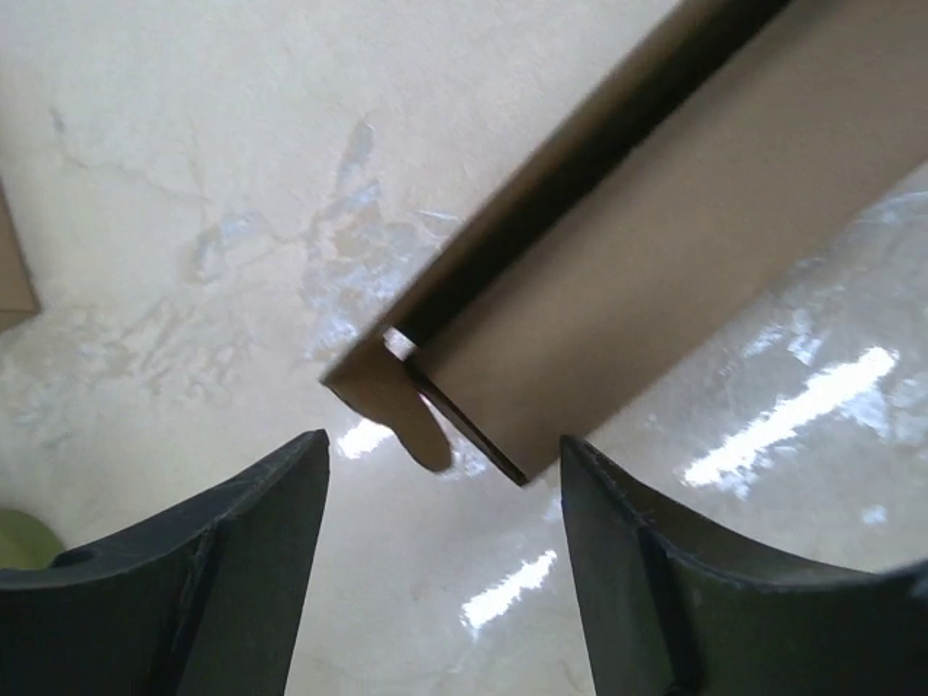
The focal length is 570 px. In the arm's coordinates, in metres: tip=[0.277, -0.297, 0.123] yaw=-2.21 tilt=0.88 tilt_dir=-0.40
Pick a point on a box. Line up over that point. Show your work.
Box: at (18, 297)
Where the gripper would land: (517, 408)
Offset right in the image ≈ -0.281 m
Offset up in the image ≈ 0.054 m
Image right, in the arm's axes = (cos(yaw), sin(yaw)) = (cos(-2.21), sin(-2.21)) = (-0.597, -0.803)
Image up, in the arm's axes = (-sin(yaw), cos(yaw)) = (0.803, -0.597)
Move = offset right × image right + offset up × image up = -0.281 × (-0.597, -0.803) + 0.054 × (0.803, -0.597) = (0.211, 0.193) m
Goal = tip + move = (0.277, -0.297) + (0.211, 0.193) = (0.488, -0.104) m
Distance to move = √(0.211² + 0.193²) = 0.286 m
Lined up before the move (within 0.02 m)? 0.286 ≥ 0.02, so no
